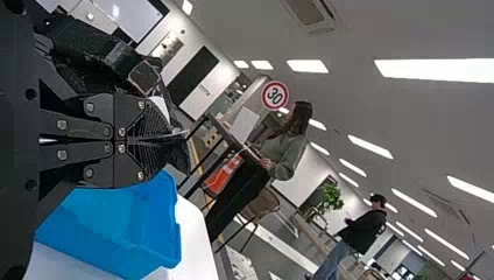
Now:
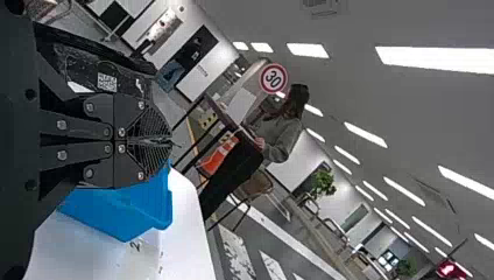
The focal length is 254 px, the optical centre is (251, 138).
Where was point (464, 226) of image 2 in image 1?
[479, 238]
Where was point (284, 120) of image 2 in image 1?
[288, 137]
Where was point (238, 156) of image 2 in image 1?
[243, 175]
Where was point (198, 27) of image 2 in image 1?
[199, 48]
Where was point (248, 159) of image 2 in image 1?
[254, 177]
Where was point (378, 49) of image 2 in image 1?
[377, 63]
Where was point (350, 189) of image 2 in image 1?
[358, 202]
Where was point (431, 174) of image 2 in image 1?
[440, 184]
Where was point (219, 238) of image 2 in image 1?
[227, 260]
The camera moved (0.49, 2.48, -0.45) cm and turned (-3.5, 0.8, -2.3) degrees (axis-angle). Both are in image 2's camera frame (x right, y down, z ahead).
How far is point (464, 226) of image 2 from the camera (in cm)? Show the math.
Same point in image 1: (479, 238)
Lens distortion: small
Corrected for the turn = (479, 238) rotated by (3.5, -0.8, 2.3) degrees = (464, 228)
Shift in y = 228 - 226 = 2 px, too small to triangulate
Depth by eye ≈ 518.4 cm
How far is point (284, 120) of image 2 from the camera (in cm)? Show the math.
Same point in image 1: (288, 137)
Lens distortion: small
Corrected for the turn = (288, 137) rotated by (3.5, -0.8, 2.3) degrees = (285, 123)
Shift in y = 123 - 120 = 3 px, too small to triangulate
Depth by eye ≈ 211.4 cm
